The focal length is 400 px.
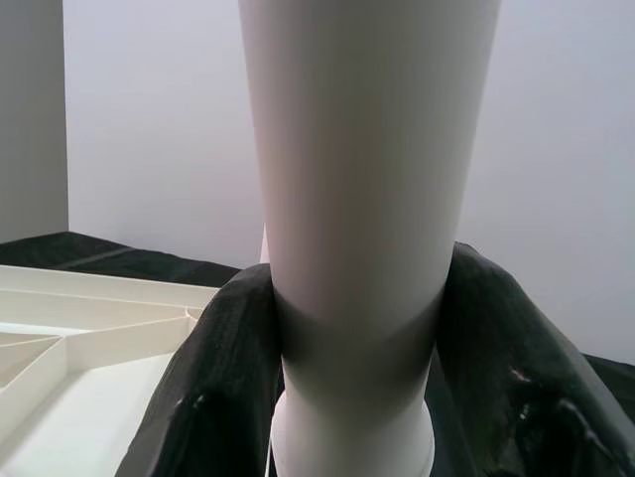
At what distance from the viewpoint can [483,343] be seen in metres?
0.066

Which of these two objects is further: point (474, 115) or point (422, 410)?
point (422, 410)

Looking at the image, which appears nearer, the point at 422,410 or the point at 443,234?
the point at 443,234

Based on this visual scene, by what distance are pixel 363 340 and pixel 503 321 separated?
2.3 cm

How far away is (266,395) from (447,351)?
0.118 feet

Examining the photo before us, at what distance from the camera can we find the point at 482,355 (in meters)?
0.066

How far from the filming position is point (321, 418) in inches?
3.32

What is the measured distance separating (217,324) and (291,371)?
0.080 feet

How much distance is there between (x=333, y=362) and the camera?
0.248 ft

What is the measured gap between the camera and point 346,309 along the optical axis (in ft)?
0.227

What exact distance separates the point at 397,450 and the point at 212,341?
2.06 inches

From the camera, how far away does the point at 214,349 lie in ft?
0.207

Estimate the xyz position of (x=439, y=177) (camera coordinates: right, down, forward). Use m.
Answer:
(0.018, -0.009, 0.060)

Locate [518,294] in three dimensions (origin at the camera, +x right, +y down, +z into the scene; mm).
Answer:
(34, 10, 69)

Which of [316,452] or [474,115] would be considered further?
[316,452]

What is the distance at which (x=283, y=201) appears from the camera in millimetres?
65

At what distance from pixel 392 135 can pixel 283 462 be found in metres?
0.084

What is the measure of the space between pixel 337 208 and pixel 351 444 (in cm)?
5.4

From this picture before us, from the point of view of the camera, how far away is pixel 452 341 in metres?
0.076

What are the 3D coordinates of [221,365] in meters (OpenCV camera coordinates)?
(-0.015, 0.020, 0.061)

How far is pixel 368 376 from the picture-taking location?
7.6 cm
